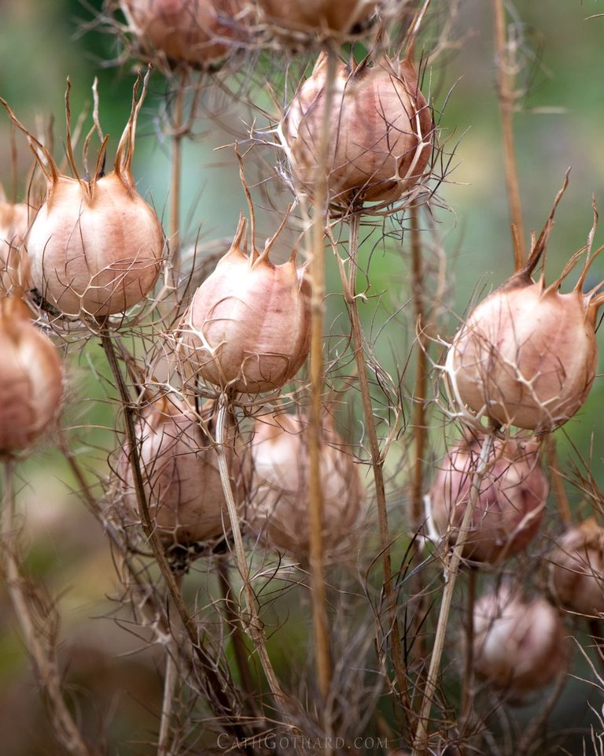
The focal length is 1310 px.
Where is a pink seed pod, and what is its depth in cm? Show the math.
Position in the image: (248, 321)
Endpoints: (230, 387), (278, 231)
Size in pixels = √((278 − 230)² + (387 − 231)²) = 163 px
Real size ≈ 3.0 cm
Depth = focal length × real size / size in pixels = 1310 × 3.0 / 163 = 24.1 cm
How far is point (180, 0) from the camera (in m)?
0.297
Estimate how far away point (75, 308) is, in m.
0.251
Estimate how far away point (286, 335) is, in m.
0.242
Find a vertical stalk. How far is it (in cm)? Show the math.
Position in the image: (318, 395)
Endpoints: (322, 707), (332, 50)
Size in pixels = √((332 − 322)² + (707 − 50)²) = 657 px
Real size ≈ 10.4 cm
Depth = focal length × real size / size in pixels = 1310 × 10.4 / 657 = 20.7 cm
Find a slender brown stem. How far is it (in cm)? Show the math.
Position in the image: (373, 457)
Endpoints: (354, 213), (405, 709)
Size in pixels = √((405 − 354)² + (709 − 213)²) = 499 px
Real size ≈ 9.5 cm
Depth = focal length × real size / size in pixels = 1310 × 9.5 / 499 = 24.9 cm
